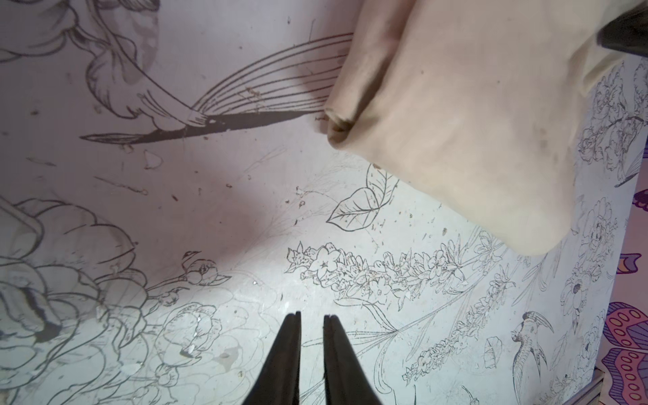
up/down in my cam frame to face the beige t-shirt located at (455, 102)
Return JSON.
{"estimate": "up"}
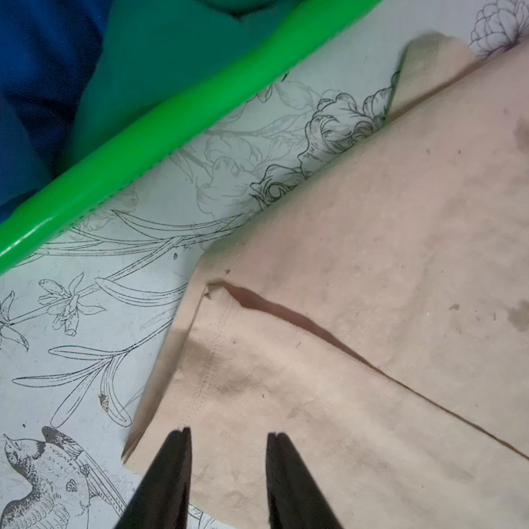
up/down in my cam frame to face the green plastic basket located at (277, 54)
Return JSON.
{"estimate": "up"}
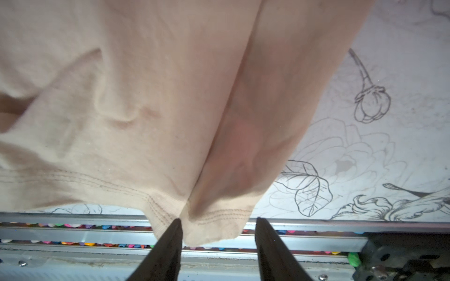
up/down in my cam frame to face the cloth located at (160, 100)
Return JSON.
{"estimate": "up"}
